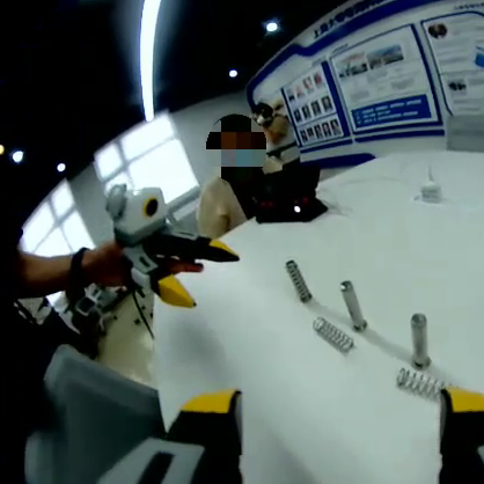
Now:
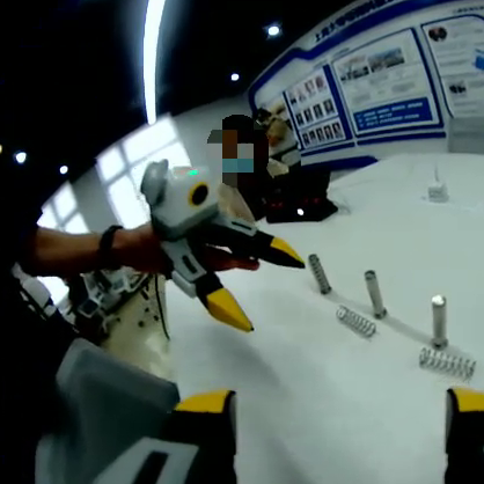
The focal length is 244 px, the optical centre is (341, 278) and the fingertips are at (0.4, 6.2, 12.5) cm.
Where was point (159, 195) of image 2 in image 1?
[120, 210]
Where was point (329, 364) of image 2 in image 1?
[303, 379]
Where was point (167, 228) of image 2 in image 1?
[127, 237]
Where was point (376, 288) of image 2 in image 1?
[354, 300]
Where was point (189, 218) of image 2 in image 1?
[143, 227]
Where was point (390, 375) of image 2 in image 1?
[366, 396]
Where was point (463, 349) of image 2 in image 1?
[446, 369]
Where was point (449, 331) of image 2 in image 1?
[433, 349]
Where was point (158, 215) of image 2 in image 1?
[119, 227]
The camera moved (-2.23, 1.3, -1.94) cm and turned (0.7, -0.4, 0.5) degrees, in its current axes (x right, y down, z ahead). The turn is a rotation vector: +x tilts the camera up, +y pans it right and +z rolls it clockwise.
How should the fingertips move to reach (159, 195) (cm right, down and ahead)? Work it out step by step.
Same point in image 1: (120, 210)
Lens distortion: too large to triangulate
Depth ≈ 17.6 cm
Right of the camera ≈ -17.7 cm
Down from the camera ≈ -8.1 cm
From the fingertips = (right, down, depth) − fingertips = (-17.7, -8.1, 17.6) − (0.4, 6.2, 12.5) = (-18.1, -14.3, 5.1) cm
Between the fingers? no
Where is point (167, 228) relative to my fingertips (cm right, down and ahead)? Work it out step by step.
Same point in image 1: (127, 237)
Lens distortion: too large to triangulate
Depth ≈ 19.3 cm
Right of the camera ≈ -17.4 cm
Down from the camera ≈ -5.0 cm
From the fingertips = (right, down, depth) − fingertips = (-17.4, -5.0, 19.3) − (0.4, 6.2, 12.5) = (-17.8, -11.2, 6.8) cm
Between the fingers? no
